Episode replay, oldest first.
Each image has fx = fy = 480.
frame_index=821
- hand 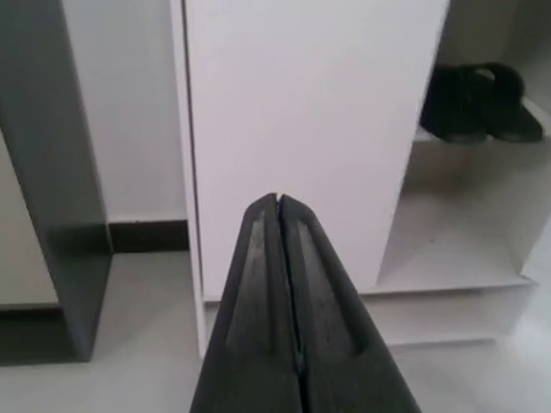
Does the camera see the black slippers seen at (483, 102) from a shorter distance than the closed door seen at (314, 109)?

No.

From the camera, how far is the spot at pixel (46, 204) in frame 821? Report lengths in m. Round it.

Along the camera's viewing axis, the spot at pixel (46, 204) in frame 821 is 0.52 m out.

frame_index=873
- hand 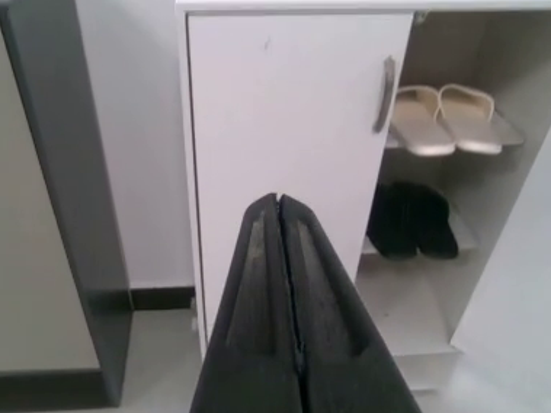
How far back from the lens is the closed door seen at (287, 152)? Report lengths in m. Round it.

From the lens, the closed door seen at (287, 152) is about 0.57 m away.

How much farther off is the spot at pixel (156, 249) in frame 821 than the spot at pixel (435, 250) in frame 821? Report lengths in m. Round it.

From the viewpoint, the spot at pixel (156, 249) in frame 821 is farther than the spot at pixel (435, 250) in frame 821 by approximately 0.15 m.

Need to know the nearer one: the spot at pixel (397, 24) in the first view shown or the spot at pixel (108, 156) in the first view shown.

Between the spot at pixel (397, 24) in the first view shown and the spot at pixel (108, 156) in the first view shown, the one that comes first in depth is the spot at pixel (397, 24) in the first view shown.

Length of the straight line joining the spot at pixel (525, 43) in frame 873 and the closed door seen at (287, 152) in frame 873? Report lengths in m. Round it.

Straight-line distance, the spot at pixel (525, 43) in frame 873 to the closed door seen at (287, 152) in frame 873: 0.37 m.

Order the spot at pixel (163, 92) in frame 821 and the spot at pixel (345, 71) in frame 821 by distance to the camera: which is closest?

When the spot at pixel (163, 92) in frame 821 and the spot at pixel (345, 71) in frame 821 are compared by distance to the camera, the closer is the spot at pixel (345, 71) in frame 821.

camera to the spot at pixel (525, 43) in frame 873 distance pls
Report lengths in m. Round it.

Measured from the camera, the spot at pixel (525, 43) in frame 873 is 0.68 m away.

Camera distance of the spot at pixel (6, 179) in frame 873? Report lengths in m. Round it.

Measured from the camera, the spot at pixel (6, 179) in frame 873 is 0.53 m away.

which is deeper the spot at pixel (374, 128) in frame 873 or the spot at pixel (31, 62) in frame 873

Seen from the camera, of the spot at pixel (374, 128) in frame 873 and the spot at pixel (31, 62) in frame 873 the further one is the spot at pixel (374, 128) in frame 873.

